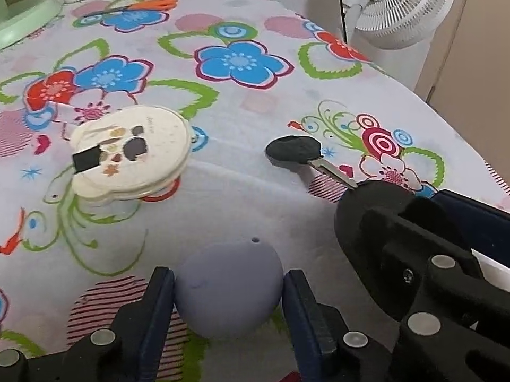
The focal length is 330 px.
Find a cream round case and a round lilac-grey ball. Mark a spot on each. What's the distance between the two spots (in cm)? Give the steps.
Cream round case: pixel (132, 153), depth ≈ 18.2 cm
Round lilac-grey ball: pixel (230, 288), depth ≈ 11.3 cm
Difference in the image plane ≈ 7.9 cm
Depth difference = 18.2 − 11.3 = 6.9 cm
Total distance = √(difference in the image plane² + depth difference²) = √(7.9² + 6.9²) = 10.5 cm
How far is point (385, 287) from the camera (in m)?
0.101
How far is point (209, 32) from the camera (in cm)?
29.9
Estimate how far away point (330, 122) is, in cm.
21.1
